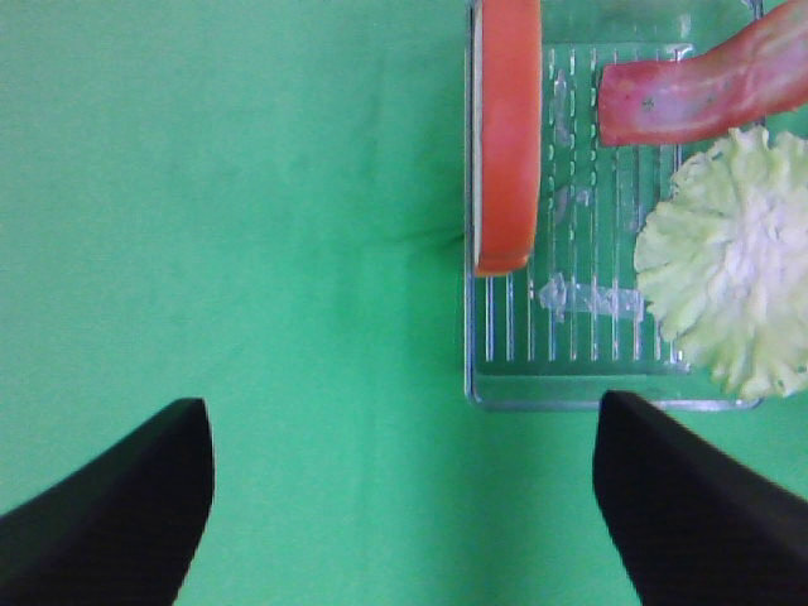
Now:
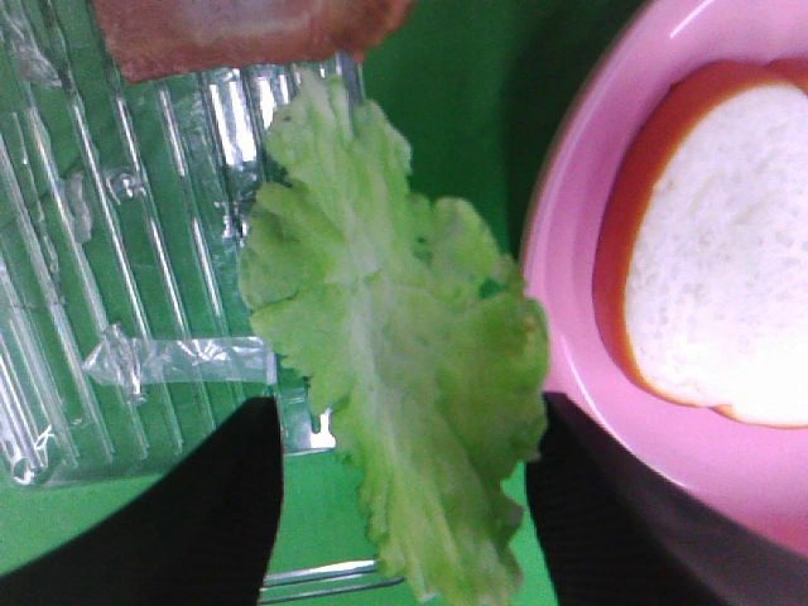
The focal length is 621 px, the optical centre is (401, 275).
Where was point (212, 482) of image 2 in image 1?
on the gripper
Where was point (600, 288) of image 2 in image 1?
out of view
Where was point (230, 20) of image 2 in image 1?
[658, 123]
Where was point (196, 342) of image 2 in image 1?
[600, 289]
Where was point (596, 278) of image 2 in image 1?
out of view
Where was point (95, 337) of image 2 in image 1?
[546, 279]
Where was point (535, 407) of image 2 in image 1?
moved
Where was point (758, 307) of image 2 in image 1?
out of view
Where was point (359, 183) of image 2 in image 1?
[775, 167]
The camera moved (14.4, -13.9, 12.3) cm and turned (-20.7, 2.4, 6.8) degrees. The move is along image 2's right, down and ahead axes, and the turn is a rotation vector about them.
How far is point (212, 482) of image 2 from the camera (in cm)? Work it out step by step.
Same point in image 1: it moves with the camera, so can't triangulate
Depth by eye ≈ 8.6 cm
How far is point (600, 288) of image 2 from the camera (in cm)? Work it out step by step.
Same point in image 1: out of view, so can't triangulate
Depth by eye ≈ 17.7 cm
